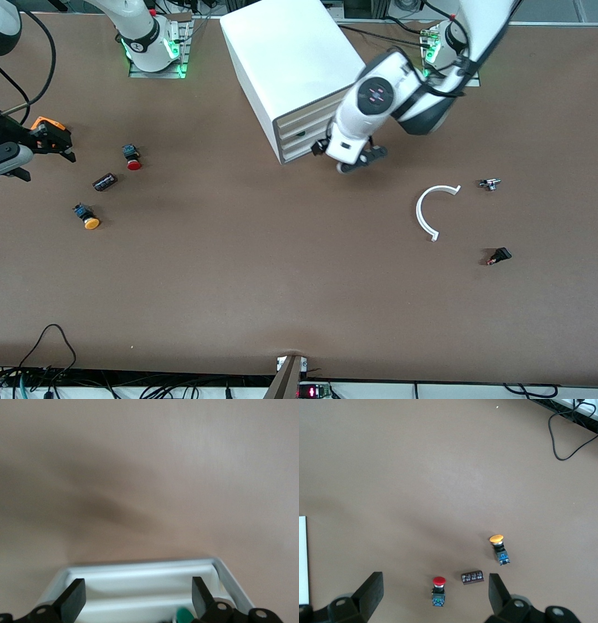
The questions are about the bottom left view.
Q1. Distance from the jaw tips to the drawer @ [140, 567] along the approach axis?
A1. The drawer @ [140, 567] is 14.8 centimetres ahead.

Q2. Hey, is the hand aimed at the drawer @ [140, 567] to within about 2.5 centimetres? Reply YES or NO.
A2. NO

